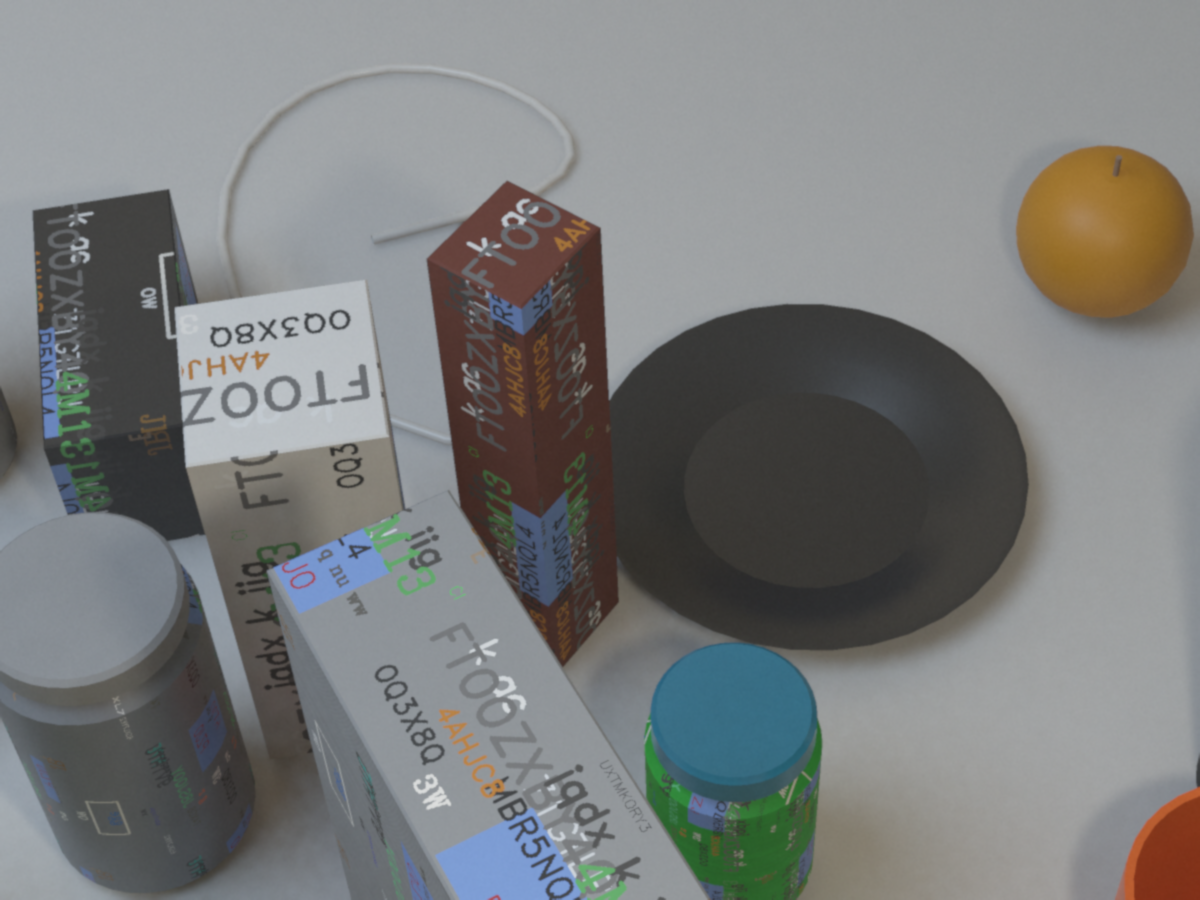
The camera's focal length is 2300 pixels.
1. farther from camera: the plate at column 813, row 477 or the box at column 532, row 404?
the plate
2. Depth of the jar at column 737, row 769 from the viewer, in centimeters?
75.4cm
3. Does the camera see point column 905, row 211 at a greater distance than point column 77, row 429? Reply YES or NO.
YES
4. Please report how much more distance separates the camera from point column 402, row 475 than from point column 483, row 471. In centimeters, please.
14.6cm
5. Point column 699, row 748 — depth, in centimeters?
76.0cm
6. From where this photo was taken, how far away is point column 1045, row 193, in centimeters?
97.6cm
